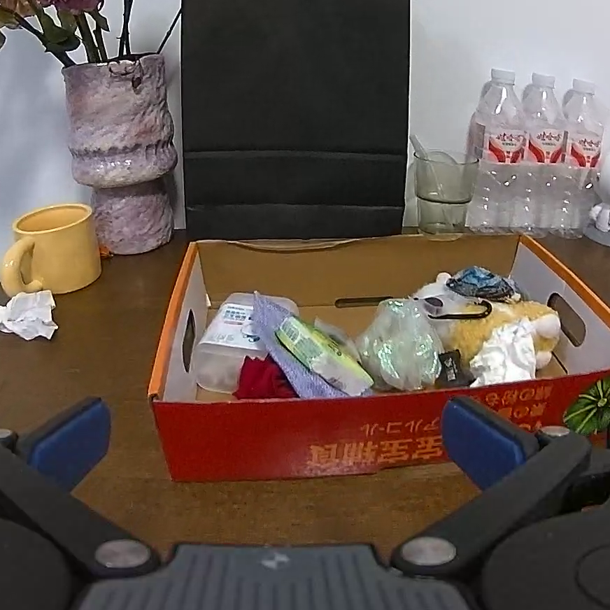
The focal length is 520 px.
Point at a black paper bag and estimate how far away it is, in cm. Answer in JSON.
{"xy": [294, 105], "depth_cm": 56.1}
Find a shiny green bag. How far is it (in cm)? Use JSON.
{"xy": [401, 345], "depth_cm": 36.4}
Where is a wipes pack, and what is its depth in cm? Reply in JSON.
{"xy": [228, 339], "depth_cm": 38.5}
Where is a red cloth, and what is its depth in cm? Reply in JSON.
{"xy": [262, 378], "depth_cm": 33.6}
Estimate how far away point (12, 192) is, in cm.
73.3
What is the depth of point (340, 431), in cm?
29.3
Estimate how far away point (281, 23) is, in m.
0.528
